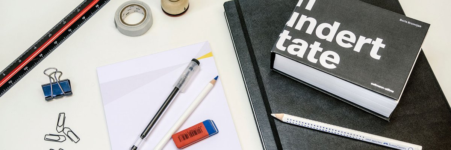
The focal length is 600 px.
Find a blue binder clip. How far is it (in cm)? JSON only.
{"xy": [56, 86], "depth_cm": 73.3}
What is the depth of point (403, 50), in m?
0.686
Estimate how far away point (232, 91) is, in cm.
74.5
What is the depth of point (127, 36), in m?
0.772
